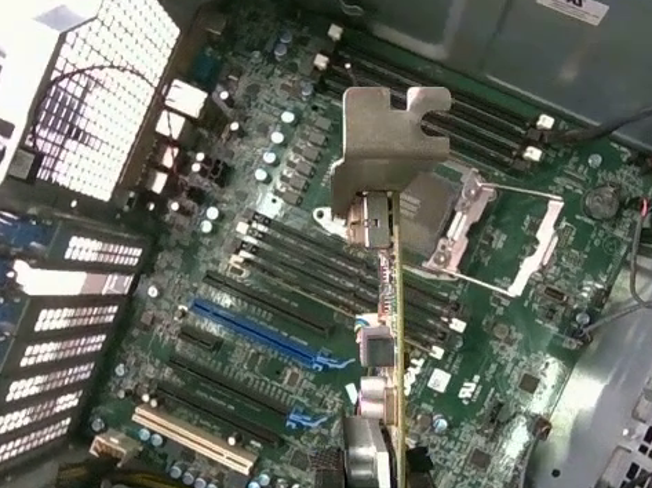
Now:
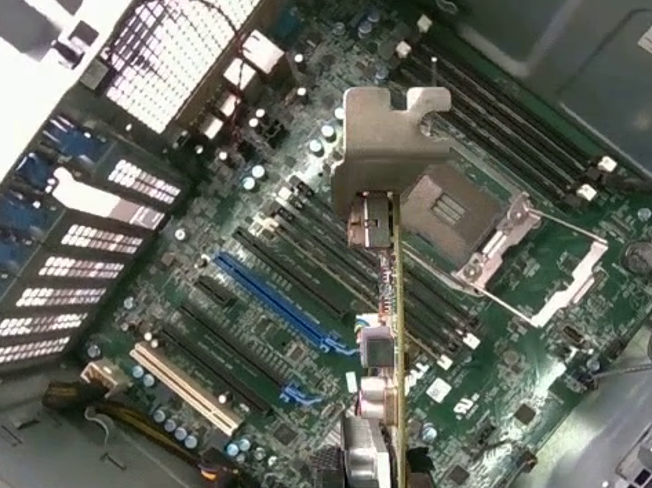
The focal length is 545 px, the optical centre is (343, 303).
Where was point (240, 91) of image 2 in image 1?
[175, 141]
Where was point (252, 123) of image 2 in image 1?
[195, 168]
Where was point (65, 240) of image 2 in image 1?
[38, 327]
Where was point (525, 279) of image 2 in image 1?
[496, 251]
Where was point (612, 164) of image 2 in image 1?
[550, 121]
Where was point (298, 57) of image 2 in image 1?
[223, 94]
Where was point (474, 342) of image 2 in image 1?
[461, 326]
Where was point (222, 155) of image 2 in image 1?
[174, 205]
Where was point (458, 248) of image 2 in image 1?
[423, 239]
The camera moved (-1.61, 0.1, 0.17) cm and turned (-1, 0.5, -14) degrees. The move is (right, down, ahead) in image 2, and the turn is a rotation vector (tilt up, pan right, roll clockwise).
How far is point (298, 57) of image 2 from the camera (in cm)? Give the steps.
In image 1: (223, 94)
Lens distortion: small
Without the rotation = (223, 94) rotated by (1, -0.5, 14) degrees = (273, 59)
Shift in x = 273 - 298 = -25 px
Pixels from centre = 273 - 343 = -70 px
Depth = (focal length × move right - pixels from centre × move ahead) / shift = (545 × (-1.61) - (-70) × 0.17) / (-25) = (-877.45 - (-11.9)) / (-25) = -865.55 / (-25) = 34.6 cm
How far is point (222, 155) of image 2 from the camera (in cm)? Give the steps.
In image 1: (174, 205)
Lens distortion: small
Without the rotation = (174, 205) rotated by (1, -0.5, 14) degrees = (198, 156)
Shift in x = 198 - 222 = -24 px
Pixels from centre = 198 - 343 = -145 px
Depth = (focal length × move right - pixels from centre × move ahead) / shift = (545 × (-1.61) - (-145) × 0.17) / (-24) = (-877.45 - (-24.65)) / (-24) = -852.8 / (-24) = 35.5 cm
